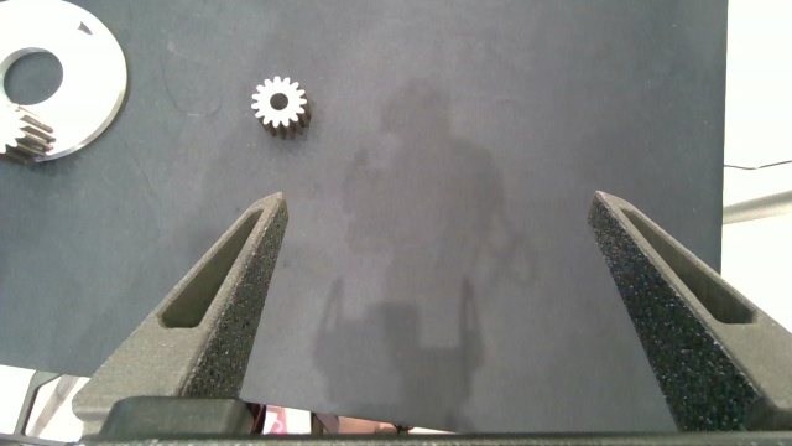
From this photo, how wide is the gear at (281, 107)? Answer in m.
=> 0.042 m
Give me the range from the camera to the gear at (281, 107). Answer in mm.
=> 324 mm
